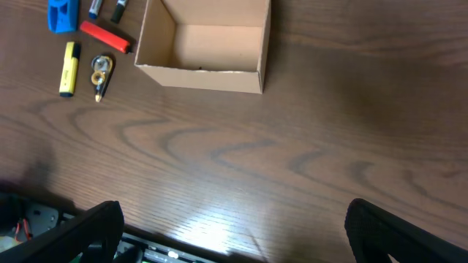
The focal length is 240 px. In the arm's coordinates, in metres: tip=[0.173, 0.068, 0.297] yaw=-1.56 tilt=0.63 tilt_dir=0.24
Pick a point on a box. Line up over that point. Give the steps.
Box: at (202, 50)
Going straight down, the gripper lands at: (262, 184)
Gap right in the picture ≈ -0.109 m
Gap up in the picture ≈ 0.248 m
Picture right, in the arm's axes = (cos(yaw), sin(yaw)) = (cos(-1.56), sin(-1.56)) = (0.011, -1.000)
Picture up, in the arm's axes = (-sin(yaw), cos(yaw)) = (1.000, 0.011)
Move = gap right × picture right + gap up × picture up = -0.109 × (0.011, -1.000) + 0.248 × (1.000, 0.011) = (0.247, 0.112) m
Target = tip + move = (0.173, 0.068) + (0.247, 0.112) = (0.420, 0.180) m
Distance to move = √(0.247² + 0.112²) = 0.271 m
Lined up before moving (within 0.02 m)? 0.271 ≥ 0.02, so no
